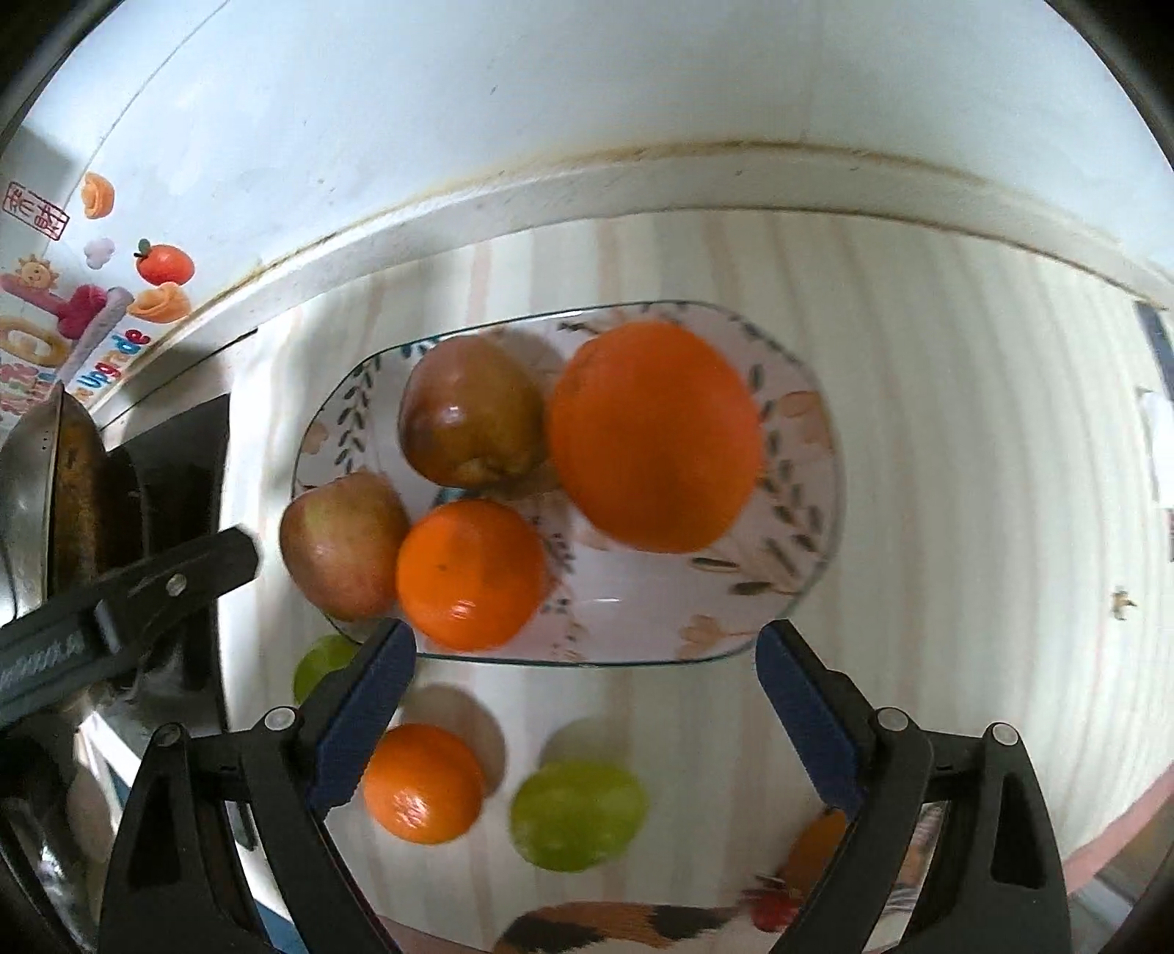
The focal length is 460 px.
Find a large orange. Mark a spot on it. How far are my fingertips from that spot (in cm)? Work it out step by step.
Where the fingertips would meet: at (587, 624), depth ≈ 12.9 cm
Large orange: at (654, 442), depth ≈ 13.5 cm
Ahead = object depth - fingertip depth = 13.5 - 12.9 = 0.6 cm
Right of the fingertips ≈ 2.0 cm
Down from the fingertips ≈ -5.4 cm
Straight-line distance = sqrt(ahead^2 + right^2 + down^2) = sqrt(0.6^2 + 2.0^2 + (-5.4)^2) = 5.8 cm
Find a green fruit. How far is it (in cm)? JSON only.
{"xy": [577, 816], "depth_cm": 15.0}
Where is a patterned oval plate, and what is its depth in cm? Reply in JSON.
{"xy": [617, 604], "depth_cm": 19.4}
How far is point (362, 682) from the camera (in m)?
0.08
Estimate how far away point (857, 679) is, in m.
0.17
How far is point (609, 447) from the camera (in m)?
0.14
